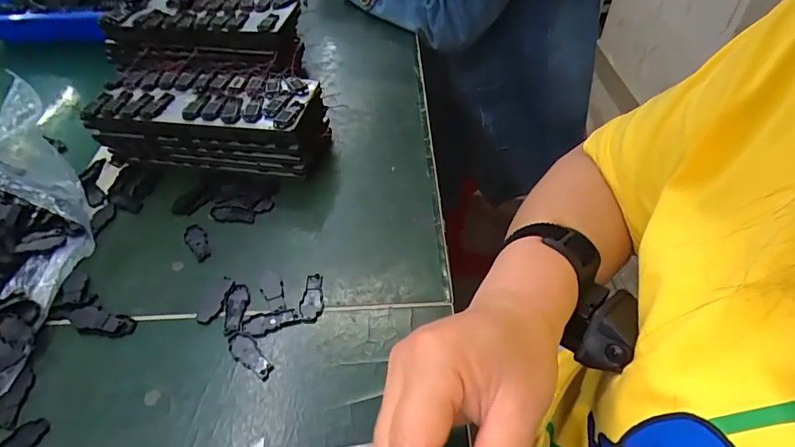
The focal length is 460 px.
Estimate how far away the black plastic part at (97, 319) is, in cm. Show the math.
Edge pixels: (67, 317), (136, 325)
Physical size ≈ 4.9 cm
Apparent size = √((136 - 67)² + (325 - 317)²) = 69 px
Distance = focal length · physical size / apparent size = 460 · 4.9 / 69 = 32.7 cm
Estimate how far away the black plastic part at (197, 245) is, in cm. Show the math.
Edge pixels: (188, 226), (209, 256)
Physical size ≈ 3.0 cm
Apparent size = √((209 - 188)² + (256 - 226)²) = 37 px
Distance = focal length · physical size / apparent size = 460 · 3.0 / 37 = 37.3 cm
